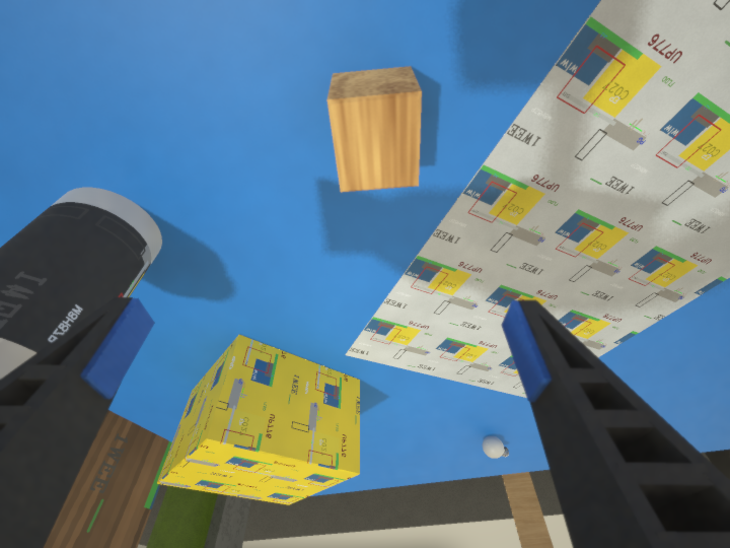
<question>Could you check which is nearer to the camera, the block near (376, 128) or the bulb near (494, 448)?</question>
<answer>The block is nearer the lens.</answer>
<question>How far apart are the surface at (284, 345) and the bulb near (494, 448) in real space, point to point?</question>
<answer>Approximately 29.3 cm.</answer>
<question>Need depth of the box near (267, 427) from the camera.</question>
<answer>About 24.3 cm.</answer>
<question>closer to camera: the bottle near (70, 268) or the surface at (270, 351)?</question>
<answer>The closer one is the bottle near (70, 268).</answer>
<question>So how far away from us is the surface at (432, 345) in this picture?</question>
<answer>28.8 cm.</answer>
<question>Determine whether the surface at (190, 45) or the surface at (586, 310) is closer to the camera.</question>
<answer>The surface at (190, 45) is closest.</answer>
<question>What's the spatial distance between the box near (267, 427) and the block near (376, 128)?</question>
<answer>It's about 21.5 cm.</answer>
